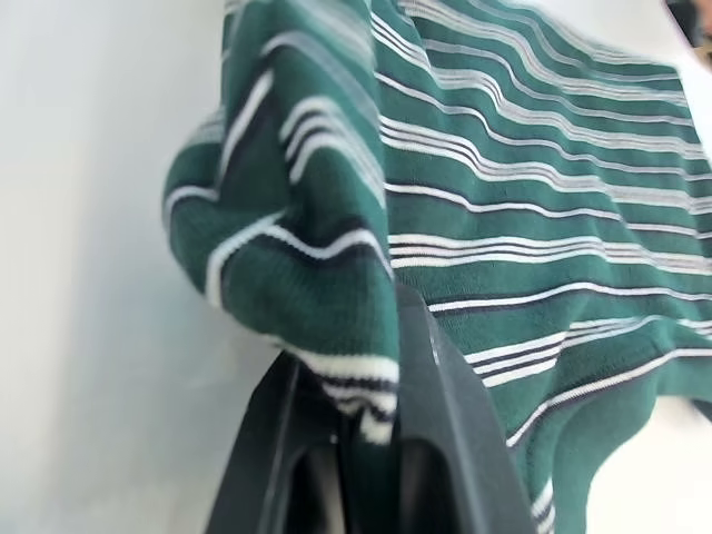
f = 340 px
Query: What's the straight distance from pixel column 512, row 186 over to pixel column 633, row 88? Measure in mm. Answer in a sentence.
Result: Measured point to point, pixel column 512, row 186 and pixel column 633, row 88 are 192 mm apart.
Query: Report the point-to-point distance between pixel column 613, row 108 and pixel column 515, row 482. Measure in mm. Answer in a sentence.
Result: Taking depth into account, pixel column 613, row 108 and pixel column 515, row 482 are 282 mm apart.
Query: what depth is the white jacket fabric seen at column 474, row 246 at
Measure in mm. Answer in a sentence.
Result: I can't see the white jacket fabric here.
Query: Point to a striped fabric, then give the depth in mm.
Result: column 333, row 289, 58 mm
